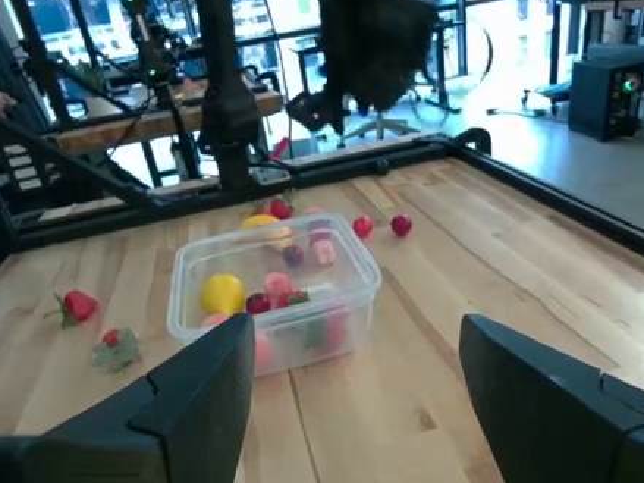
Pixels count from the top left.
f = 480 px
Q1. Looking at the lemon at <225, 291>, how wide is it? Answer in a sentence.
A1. Side to side, the width of the lemon at <225, 291> is about 0.039 m.

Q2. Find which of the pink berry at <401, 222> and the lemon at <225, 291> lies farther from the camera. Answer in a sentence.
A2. In this photo, of the pink berry at <401, 222> and the lemon at <225, 291>, the more distant one is the pink berry.

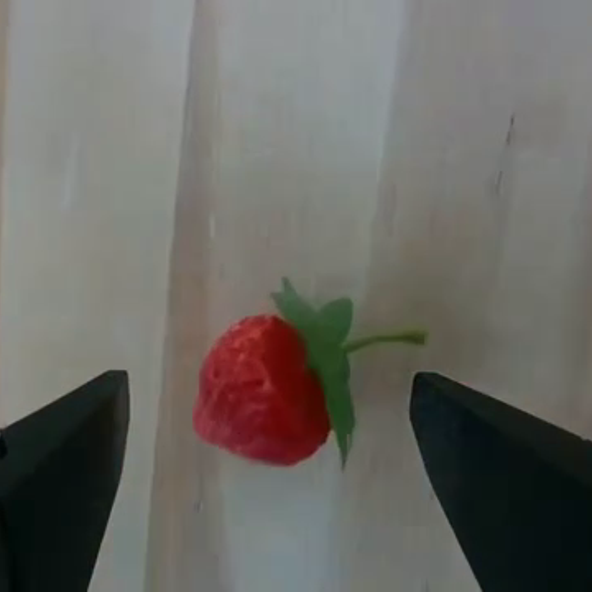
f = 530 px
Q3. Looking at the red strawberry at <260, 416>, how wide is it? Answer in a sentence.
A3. Side to side, the width of the red strawberry at <260, 416> is about 0.031 m.

